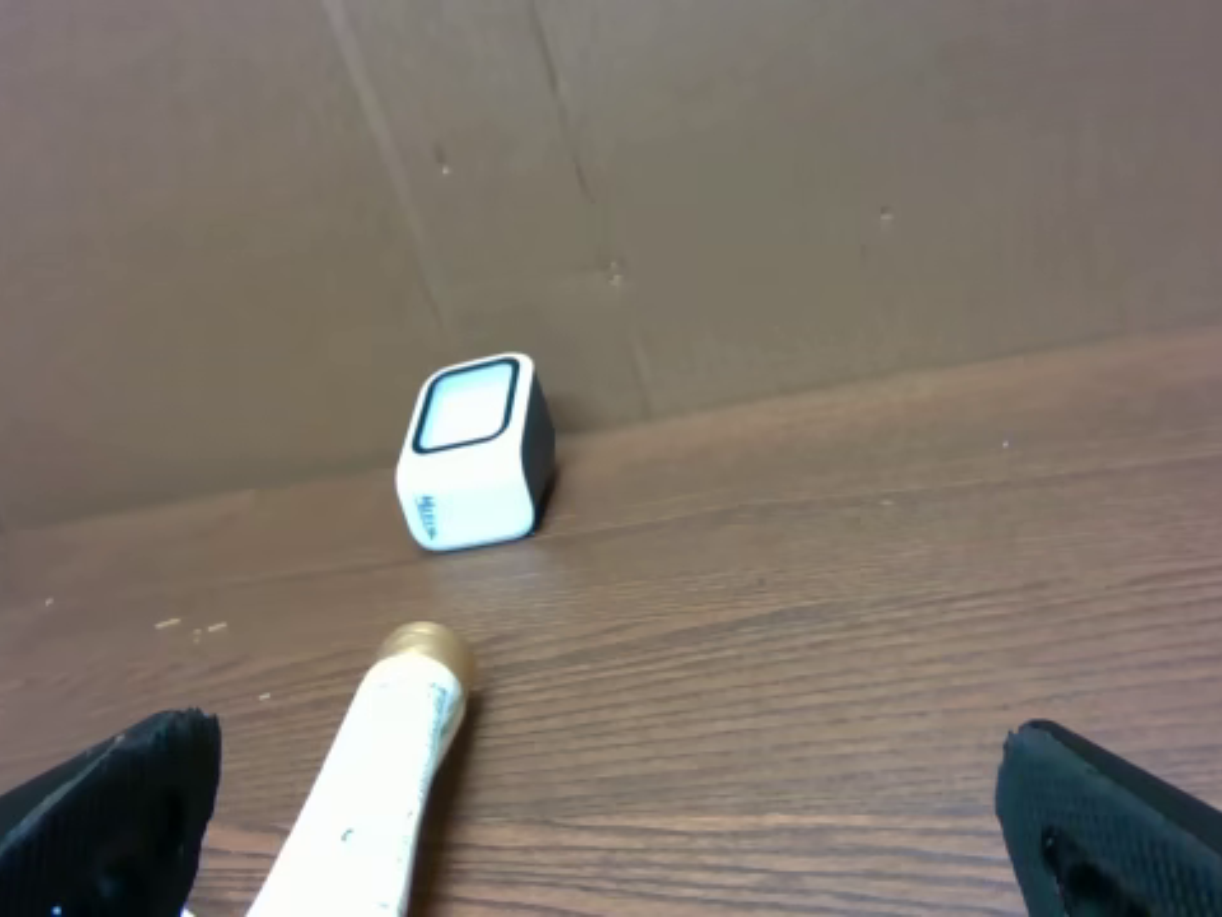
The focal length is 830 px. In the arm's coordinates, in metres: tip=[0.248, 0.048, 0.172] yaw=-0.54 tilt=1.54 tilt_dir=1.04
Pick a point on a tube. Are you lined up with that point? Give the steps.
Tube: at (342, 874)
Going straight down, the gripper lands: below the picture
Error right in the picture ≈ -0.142 m
Error up in the picture ≈ 0.122 m
Picture right, in the arm's axes = (cos(yaw), sin(yaw)) = (cos(-0.54), sin(-0.54)) = (0.858, -0.514)
Picture up, in the arm's axes = (-sin(yaw), cos(yaw)) = (0.514, 0.858)
Move = error right × picture right + error up × picture up = -0.142 × (0.858, -0.514) + 0.122 × (0.514, 0.858) = (-0.059, 0.178) m
New position = tip + move = (0.248, 0.048) + (-0.059, 0.178) = (0.189, 0.226) m
Length of the move = √((-0.059)² + 0.178²) = 0.188 m
Lined up (within 0.02 m)? 0.188 ≥ 0.02, so no
